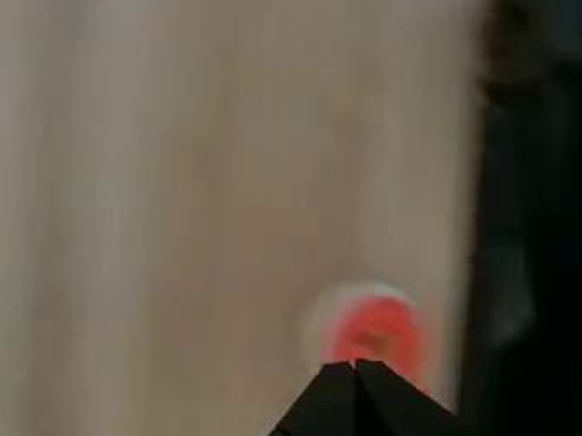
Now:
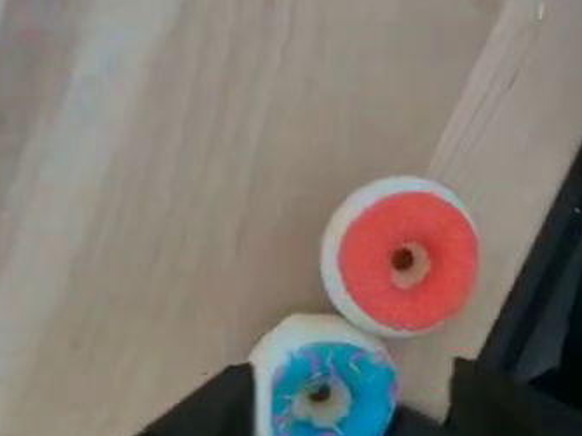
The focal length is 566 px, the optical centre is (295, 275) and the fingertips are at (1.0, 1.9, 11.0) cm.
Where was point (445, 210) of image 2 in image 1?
[387, 303]
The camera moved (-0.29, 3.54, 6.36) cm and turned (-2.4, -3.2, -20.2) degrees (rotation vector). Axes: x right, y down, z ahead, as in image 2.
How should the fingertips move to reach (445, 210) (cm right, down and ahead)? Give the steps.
Same point in image 1: (387, 303)
Lens distortion: small
With the camera's turn undone = (387, 303) rotated by (2.4, 3.2, 20.2) degrees = (407, 316)
Disparity in y = 316 - 210 = 106 px
Pixels from centre = 316 - 275 = 41 px
Depth = (focal length * move down - pixels from centre * move ahead) / disparity = (566 * 3.54 - 41 * 6.36) / 106 = (2003.64 - 260.76) / 106 = 1742.88 / 106 = 16.4 cm
Right of the camera = (x - centre x) * depth / focal length = (445 - 295) * 16.4 / 566 = 4.3 cm
Down from the camera = (y - centre y) * depth / focal length = (210 - 275) * 16.4 / 566 = -1.9 cm
From the fingertips = (right, down, depth) - fingertips = (4.3, -1.9, 16.4) - (1.0, 1.9, 11.0) = (3.3, -3.8, 5.4) cm
Between the fingers? no
